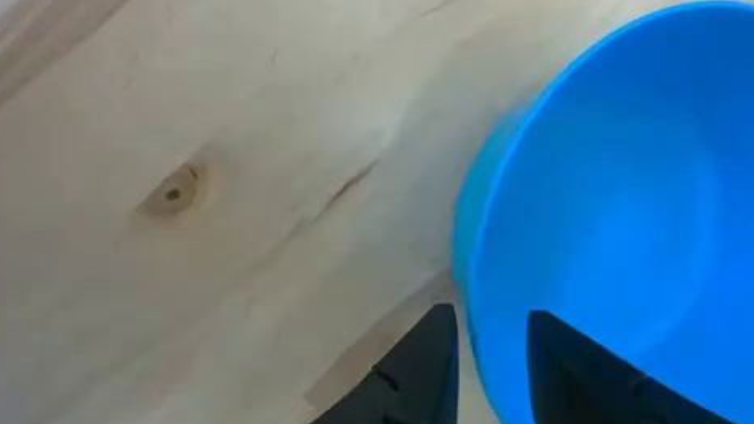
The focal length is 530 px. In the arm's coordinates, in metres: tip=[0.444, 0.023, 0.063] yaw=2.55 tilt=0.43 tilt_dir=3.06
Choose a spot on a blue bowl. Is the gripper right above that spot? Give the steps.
Blue bowl: at (667, 204)
Where the gripper would land: (427, 284)
Offset right in the picture ≈ 0.078 m
Offset up in the picture ≈ 0.021 m
Picture right, in the arm's axes = (cos(yaw), sin(yaw)) = (cos(2.55), sin(2.55)) = (-0.830, 0.558)
Picture up, in the arm's axes = (-sin(yaw), cos(yaw)) = (-0.558, -0.830)
Move = offset right × picture right + offset up × picture up = 0.078 × (-0.830, 0.558) + 0.021 × (-0.558, -0.830) = (-0.076, 0.026) m
New position = tip + move = (0.444, 0.023) + (-0.076, 0.026) = (0.368, 0.049) m
Distance to move = √((-0.076)² + 0.026²) = 0.080 m
Lined up (within 0.02 m)? 0.080 ≥ 0.02, so no
